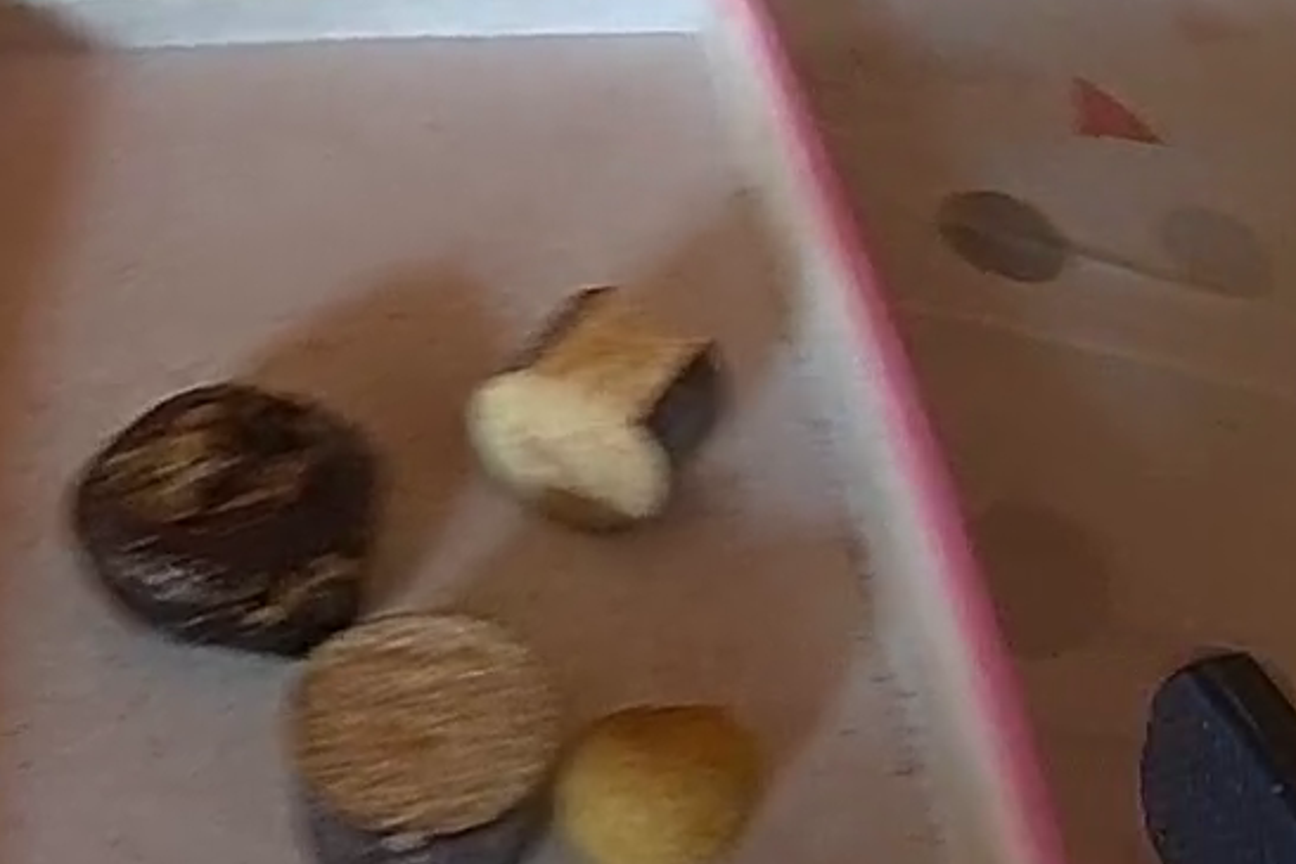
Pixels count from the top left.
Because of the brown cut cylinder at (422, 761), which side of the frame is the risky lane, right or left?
left

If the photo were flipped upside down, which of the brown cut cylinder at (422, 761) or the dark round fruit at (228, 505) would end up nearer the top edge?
the brown cut cylinder

